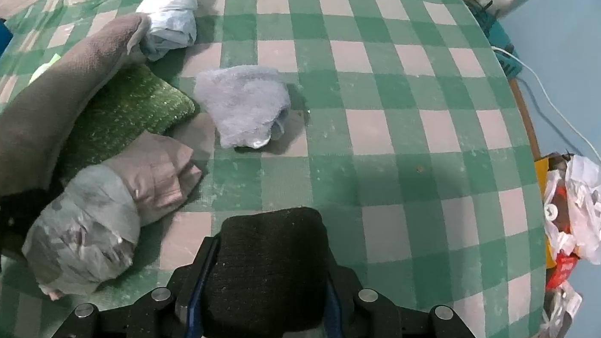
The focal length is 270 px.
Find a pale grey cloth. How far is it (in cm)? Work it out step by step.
Pixel: (246, 102)
Endpoints: (208, 113), (289, 100)
Size in the image = sqrt((289 - 208)^2 + (113 - 100)^2) = 82 px
Real size: about 4.6 cm
Depth = focal length * real size / size in the image = 270 * 4.6 / 82 = 15.1 cm
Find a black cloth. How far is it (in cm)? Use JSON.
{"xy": [265, 289], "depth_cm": 7.8}
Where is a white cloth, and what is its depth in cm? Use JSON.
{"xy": [170, 5], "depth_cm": 15.4}
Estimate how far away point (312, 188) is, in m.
0.158
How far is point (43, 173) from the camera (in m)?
0.113
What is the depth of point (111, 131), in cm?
15.9
